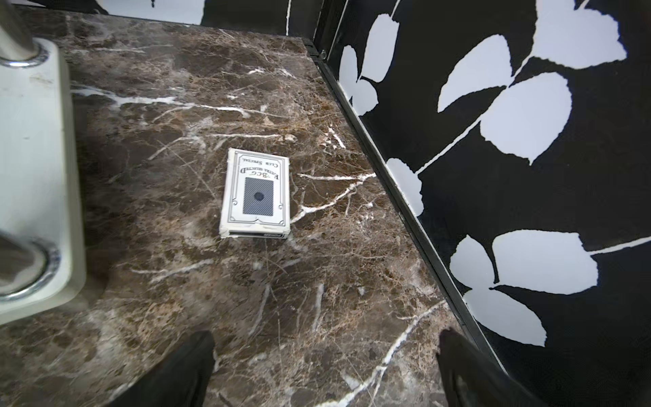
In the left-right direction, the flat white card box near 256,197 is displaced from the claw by 68 mm left.
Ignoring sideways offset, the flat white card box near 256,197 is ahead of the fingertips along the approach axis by 148 mm.
